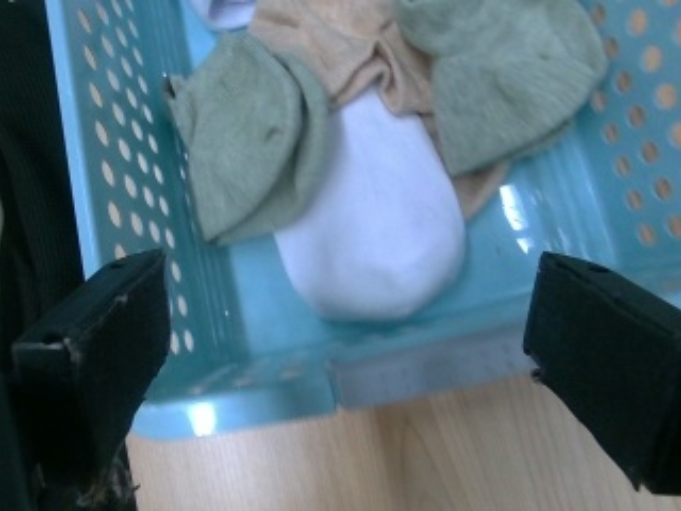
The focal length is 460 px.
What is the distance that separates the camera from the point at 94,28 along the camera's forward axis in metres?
0.169

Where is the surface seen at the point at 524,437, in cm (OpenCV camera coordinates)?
(8.0, 7.9, 20.8)

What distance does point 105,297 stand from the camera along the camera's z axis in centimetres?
7.2

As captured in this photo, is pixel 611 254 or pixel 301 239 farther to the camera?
pixel 611 254

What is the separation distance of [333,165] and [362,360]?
0.095m

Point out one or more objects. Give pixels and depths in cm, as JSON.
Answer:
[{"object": "light blue perforated basket", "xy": [660, 137], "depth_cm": 18.1}]

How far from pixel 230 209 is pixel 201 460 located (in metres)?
0.114

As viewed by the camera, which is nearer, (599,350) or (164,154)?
(599,350)

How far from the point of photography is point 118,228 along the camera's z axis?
5.93 inches

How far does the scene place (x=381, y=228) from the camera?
7.72 inches

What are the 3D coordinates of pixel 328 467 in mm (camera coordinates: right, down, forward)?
(-6, 94, 204)

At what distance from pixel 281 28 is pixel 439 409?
19.1cm

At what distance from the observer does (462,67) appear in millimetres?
193

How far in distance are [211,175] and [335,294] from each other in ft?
0.234

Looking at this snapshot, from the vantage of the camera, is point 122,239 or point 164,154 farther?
point 164,154

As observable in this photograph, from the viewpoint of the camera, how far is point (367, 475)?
204mm

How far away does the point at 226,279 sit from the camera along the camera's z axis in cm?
21.4

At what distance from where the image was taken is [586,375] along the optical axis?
3.31 inches
